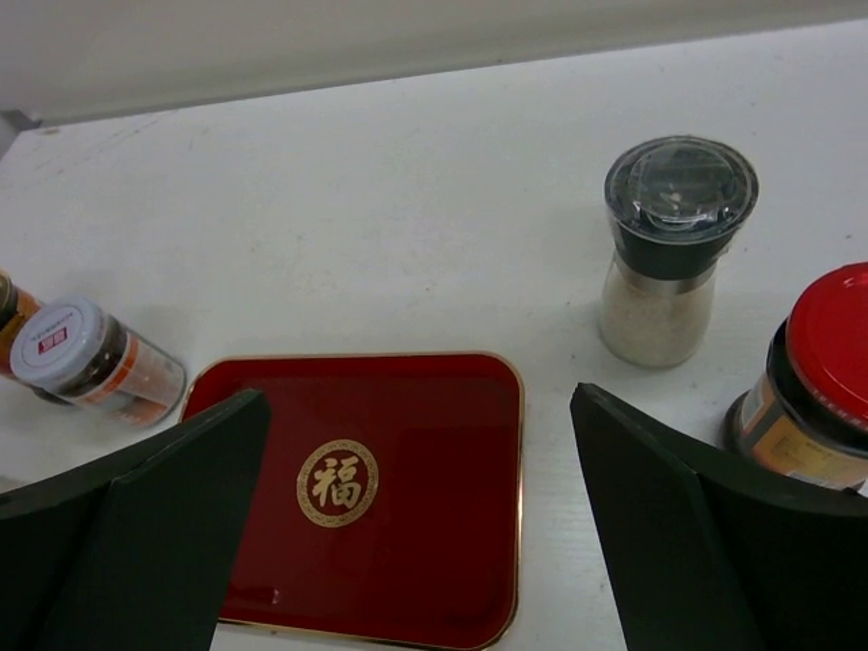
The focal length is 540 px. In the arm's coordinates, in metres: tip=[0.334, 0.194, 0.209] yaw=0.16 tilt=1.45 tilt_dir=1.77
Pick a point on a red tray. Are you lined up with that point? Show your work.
Red tray: pixel (381, 536)
Spot straight below the gripper: (511, 533)
Gap right in the image ~ -0.078 m
Gap up in the image ~ 0.005 m
Image right, in the arm's axes = (cos(yaw), sin(yaw)) = (cos(0.16), sin(0.16)) = (0.987, 0.159)
Image up, in the arm's axes = (-sin(yaw), cos(yaw)) = (-0.159, 0.987)
Move = gap right * image right + gap up * image up = -0.078 * (0.987, 0.159) + 0.005 * (-0.159, 0.987) = (-0.078, -0.007) m
New position = tip + move = (0.334, 0.194) + (-0.078, -0.007) = (0.256, 0.187) m
Length of the move = sqrt((-0.078)**2 + (-0.007)**2) = 0.078 m
Lined up (within 0.02 m)? 0.078 >= 0.02, so no
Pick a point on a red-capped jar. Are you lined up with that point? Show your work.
Red-capped jar: pixel (800, 423)
Spot straight below the gripper: (511, 533)
Gap right in the image ~ 0.122 m
Gap up in the image ~ 0.012 m
Image right, in the arm's axes = (cos(yaw), sin(yaw)) = (cos(0.16), sin(0.16)) = (0.987, 0.159)
Image up, in the arm's axes = (-sin(yaw), cos(yaw)) = (-0.159, 0.987)
Move = gap right * image right + gap up * image up = 0.122 * (0.987, 0.159) + 0.012 * (-0.159, 0.987) = (0.119, 0.031) m
New position = tip + move = (0.334, 0.194) + (0.119, 0.031) = (0.453, 0.225) m
Length of the move = sqrt(0.119**2 + 0.031**2) = 0.123 m
Lined up (within 0.02 m)? 0.123 >= 0.02, so no
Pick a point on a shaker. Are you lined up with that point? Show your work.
Shaker: pixel (680, 190)
Spot straight below the gripper: (511, 533)
Gap right in the image ~ 0.101 m
Gap up in the image ~ 0.108 m
Image right, in the arm's axes = (cos(yaw), sin(yaw)) = (cos(0.16), sin(0.16)) = (0.987, 0.159)
Image up, in the arm's axes = (-sin(yaw), cos(yaw)) = (-0.159, 0.987)
Move = gap right * image right + gap up * image up = 0.101 * (0.987, 0.159) + 0.108 * (-0.159, 0.987) = (0.083, 0.123) m
New position = tip + move = (0.334, 0.194) + (0.083, 0.123) = (0.417, 0.317) m
Length of the move = sqrt(0.083**2 + 0.123**2) = 0.148 m
Lined up (within 0.02 m)? 0.148 >= 0.02, so no
